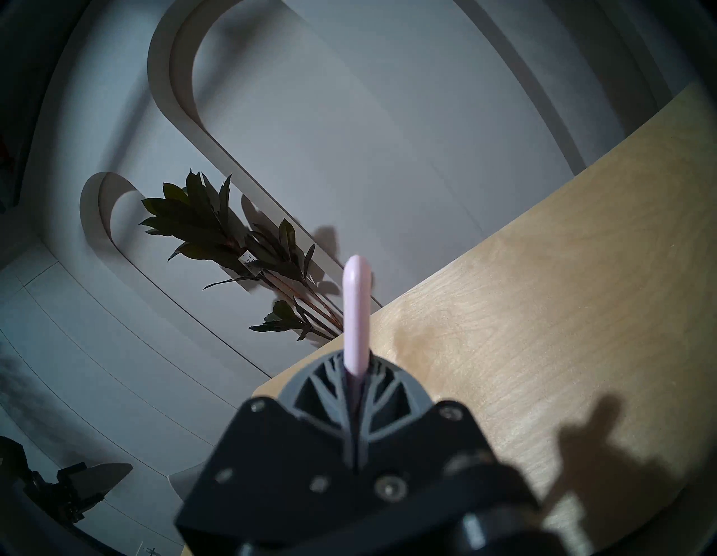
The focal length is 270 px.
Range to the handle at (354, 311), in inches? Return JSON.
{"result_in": 3.8}

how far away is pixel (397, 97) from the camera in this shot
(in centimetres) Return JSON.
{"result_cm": 108.5}

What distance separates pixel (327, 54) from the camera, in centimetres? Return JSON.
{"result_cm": 117.1}

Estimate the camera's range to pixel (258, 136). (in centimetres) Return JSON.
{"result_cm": 141.5}

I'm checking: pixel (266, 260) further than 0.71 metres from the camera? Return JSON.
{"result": true}

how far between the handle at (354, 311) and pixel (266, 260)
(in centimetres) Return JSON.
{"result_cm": 142.3}

